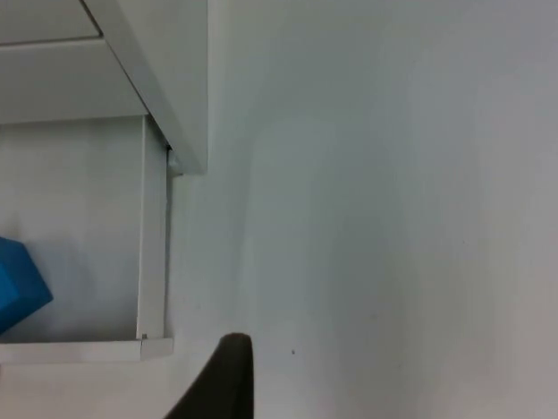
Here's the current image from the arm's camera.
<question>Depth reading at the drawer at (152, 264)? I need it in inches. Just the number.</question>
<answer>15.2</answer>
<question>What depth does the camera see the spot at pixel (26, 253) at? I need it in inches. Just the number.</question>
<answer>16.2</answer>
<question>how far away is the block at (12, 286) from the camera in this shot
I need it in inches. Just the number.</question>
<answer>14.3</answer>
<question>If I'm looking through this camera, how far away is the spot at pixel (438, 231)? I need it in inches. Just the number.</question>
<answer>16.0</answer>
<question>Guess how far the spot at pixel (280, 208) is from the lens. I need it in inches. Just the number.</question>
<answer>16.6</answer>
